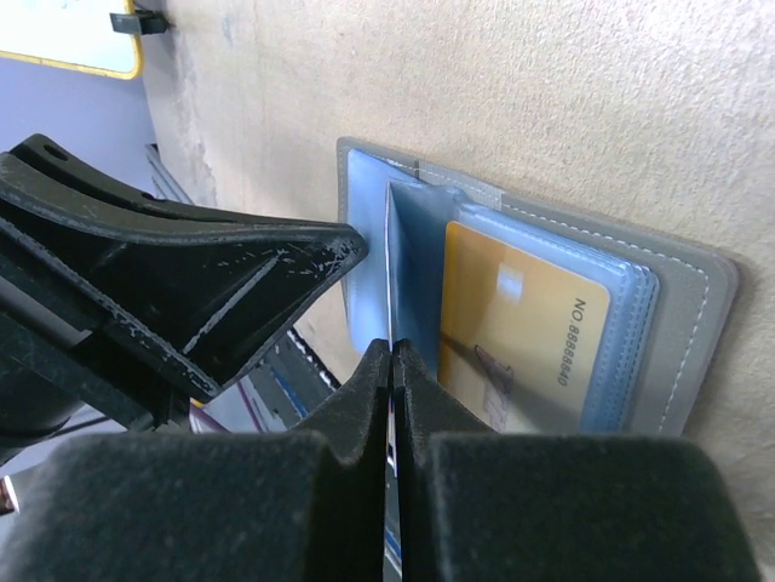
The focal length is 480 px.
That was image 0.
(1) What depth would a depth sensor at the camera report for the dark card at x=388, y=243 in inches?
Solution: 7.0
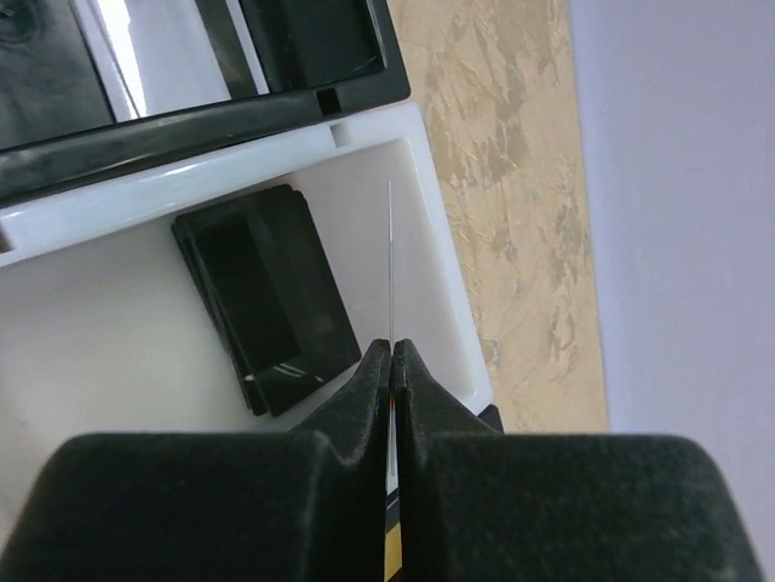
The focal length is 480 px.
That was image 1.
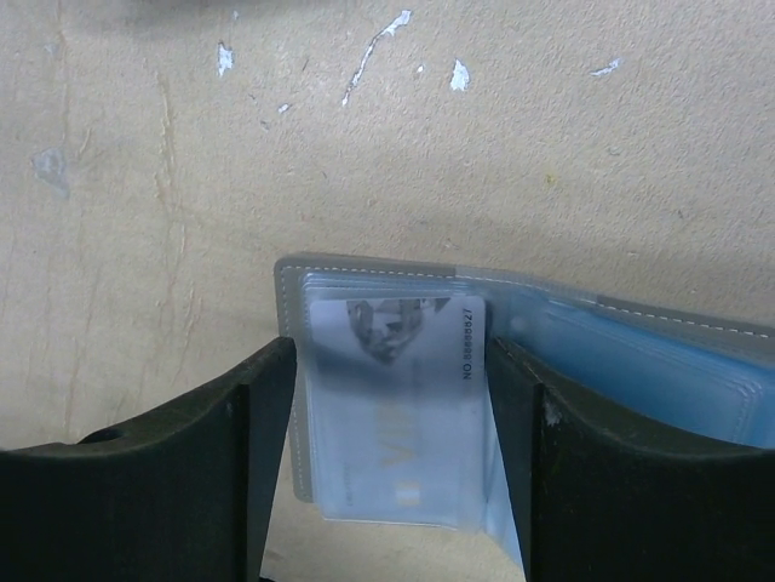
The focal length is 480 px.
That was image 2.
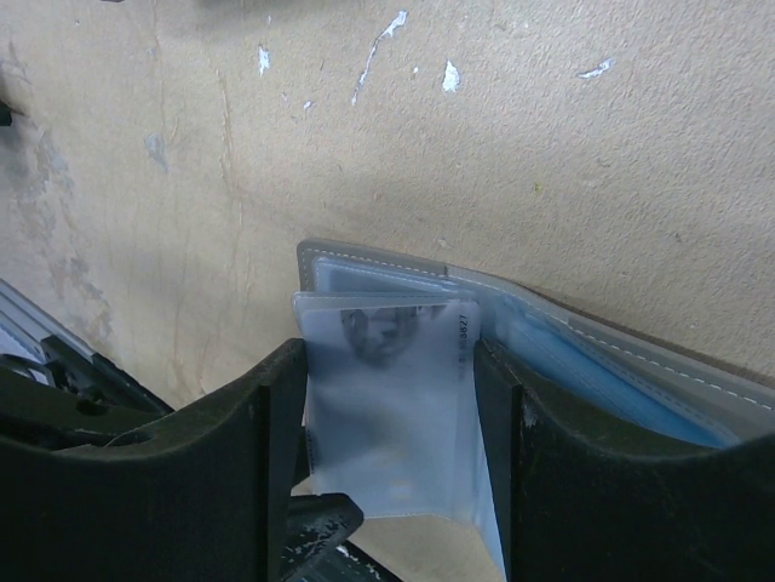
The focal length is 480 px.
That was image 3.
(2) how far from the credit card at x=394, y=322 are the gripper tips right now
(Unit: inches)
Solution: 0.4
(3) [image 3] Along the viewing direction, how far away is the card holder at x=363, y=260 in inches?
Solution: 6.5
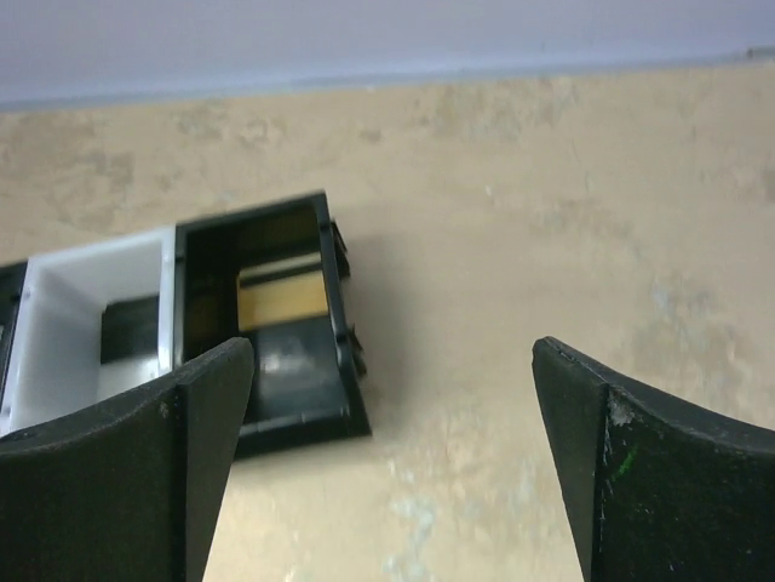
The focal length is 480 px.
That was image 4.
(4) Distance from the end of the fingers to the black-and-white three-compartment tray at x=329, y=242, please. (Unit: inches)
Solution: 8.4
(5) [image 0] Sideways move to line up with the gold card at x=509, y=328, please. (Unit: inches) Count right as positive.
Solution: 1.3
